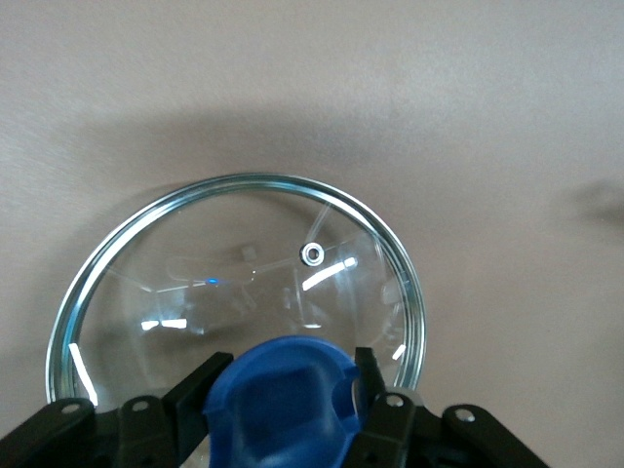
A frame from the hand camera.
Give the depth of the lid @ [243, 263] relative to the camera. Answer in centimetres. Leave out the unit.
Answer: 16.7
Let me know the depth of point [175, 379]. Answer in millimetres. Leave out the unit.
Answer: 172
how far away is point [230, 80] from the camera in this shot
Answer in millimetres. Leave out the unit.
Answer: 180
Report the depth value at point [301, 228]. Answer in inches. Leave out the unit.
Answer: 6.9
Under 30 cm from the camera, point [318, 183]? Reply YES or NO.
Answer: YES
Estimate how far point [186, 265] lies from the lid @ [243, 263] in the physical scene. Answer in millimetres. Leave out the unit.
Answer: 24
